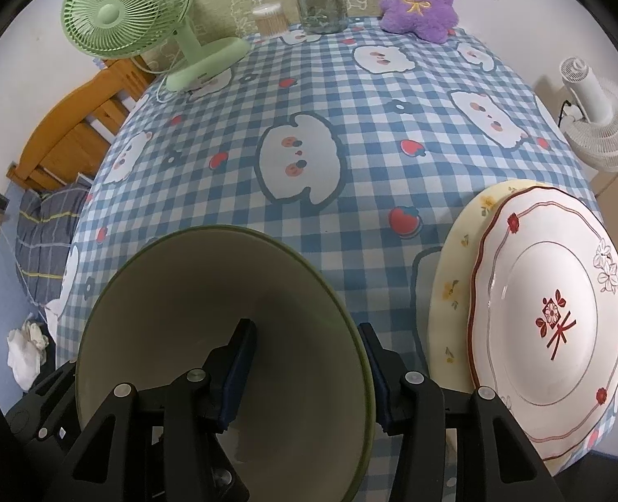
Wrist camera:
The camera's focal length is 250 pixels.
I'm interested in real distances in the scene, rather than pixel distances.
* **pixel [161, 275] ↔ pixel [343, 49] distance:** 0.38 meters
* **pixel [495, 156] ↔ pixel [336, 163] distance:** 0.16 meters
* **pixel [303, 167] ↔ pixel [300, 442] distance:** 0.20 meters
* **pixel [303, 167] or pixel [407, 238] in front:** pixel [407, 238]
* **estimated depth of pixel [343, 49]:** 0.29 meters
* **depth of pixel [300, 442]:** 0.09 meters
